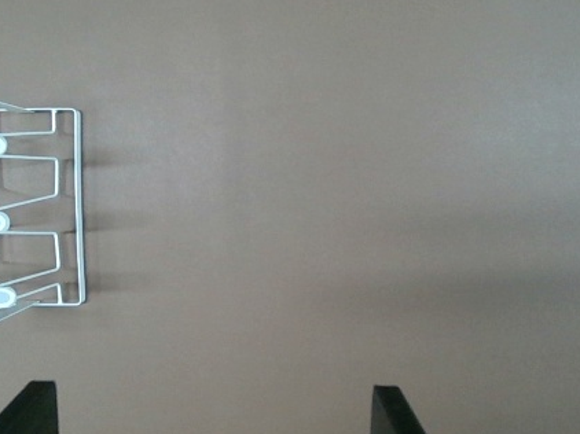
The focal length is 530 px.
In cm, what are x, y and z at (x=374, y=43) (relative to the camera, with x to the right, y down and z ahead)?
(9.2, -19.1, 59.3)

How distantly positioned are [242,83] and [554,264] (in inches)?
15.79

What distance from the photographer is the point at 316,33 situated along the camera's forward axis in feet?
1.94

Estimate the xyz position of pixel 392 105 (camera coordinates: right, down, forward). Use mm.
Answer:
(112, -124, 598)

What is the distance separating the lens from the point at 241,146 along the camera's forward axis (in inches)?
23.57

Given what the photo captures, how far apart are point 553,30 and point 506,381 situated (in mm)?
390

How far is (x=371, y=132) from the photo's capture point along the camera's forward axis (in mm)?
599

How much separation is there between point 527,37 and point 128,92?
44.4cm

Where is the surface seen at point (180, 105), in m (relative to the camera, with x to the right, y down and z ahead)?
(-0.124, -0.127, 0.595)

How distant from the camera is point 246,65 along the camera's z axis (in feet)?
1.95

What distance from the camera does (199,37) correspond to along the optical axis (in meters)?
0.59

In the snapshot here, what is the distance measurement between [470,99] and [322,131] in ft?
0.54

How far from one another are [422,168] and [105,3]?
0.40 meters

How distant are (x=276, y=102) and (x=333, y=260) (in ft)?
0.62

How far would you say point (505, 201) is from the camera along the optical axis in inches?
23.87

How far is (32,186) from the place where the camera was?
0.60 meters

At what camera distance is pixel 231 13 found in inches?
23.20

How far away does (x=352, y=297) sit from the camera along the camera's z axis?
611mm
